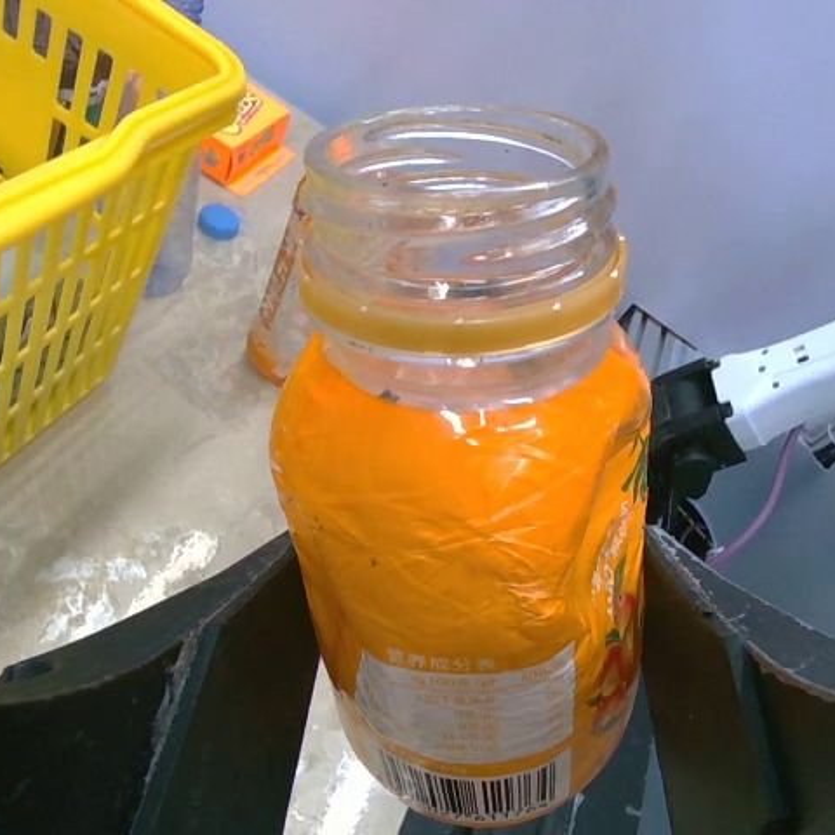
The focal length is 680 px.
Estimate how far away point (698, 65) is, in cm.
64.7
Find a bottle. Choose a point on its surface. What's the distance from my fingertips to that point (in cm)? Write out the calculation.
Where the fingertips would meet: pixel (481, 535), depth ≈ 14.8 cm
Bottle: pixel (460, 434), depth ≈ 8.1 cm
Forward = object depth - fingertip depth = 8.1 - 14.8 = -6.7 cm
Right of the fingertips ≈ 0.1 cm
Down from the fingertips ≈ -2.3 cm
Distance = sqrt(forward^2 + right^2 + down^2) = sqrt((-6.7)^2 + 0.1^2 + (-2.3)^2) = 7.1 cm
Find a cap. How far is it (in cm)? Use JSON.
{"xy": [220, 221], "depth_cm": 57.0}
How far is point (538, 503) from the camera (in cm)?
8.2
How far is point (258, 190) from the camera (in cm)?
63.3
